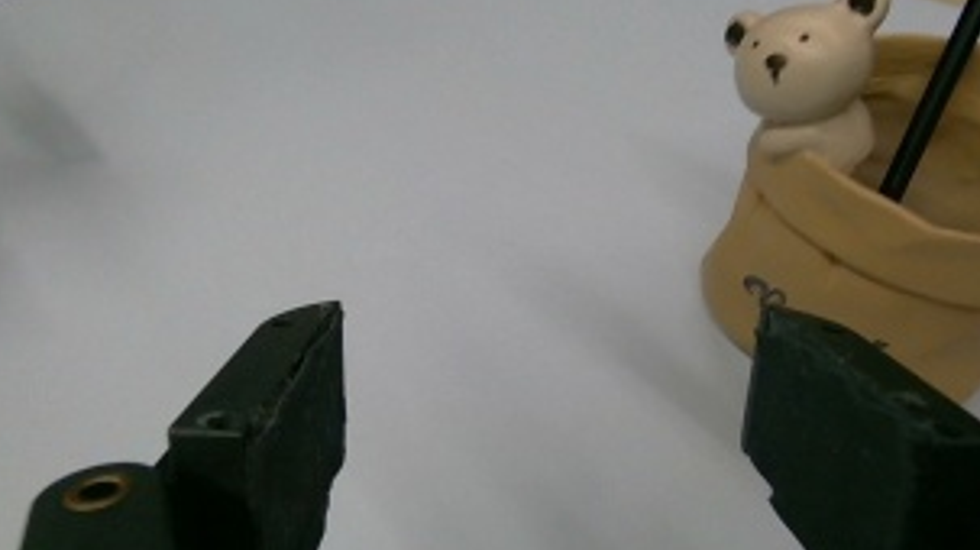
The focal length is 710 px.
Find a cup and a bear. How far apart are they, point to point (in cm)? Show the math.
Cup: at (926, 241), depth ~ 13.8 cm
Bear: at (803, 63), depth ~ 14.2 cm
Difference in the image plane ~ 4.3 cm
Depth difference = 14.2 - 13.8 = 0.4 cm
Distance = sqrt(difference in the image plane**2 + depth difference**2) = sqrt(4.3**2 + 0.4**2) = 4.3 cm
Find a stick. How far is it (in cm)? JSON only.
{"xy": [949, 56], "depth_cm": 16.7}
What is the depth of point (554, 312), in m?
0.231
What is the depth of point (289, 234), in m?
0.279
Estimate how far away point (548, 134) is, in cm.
29.3
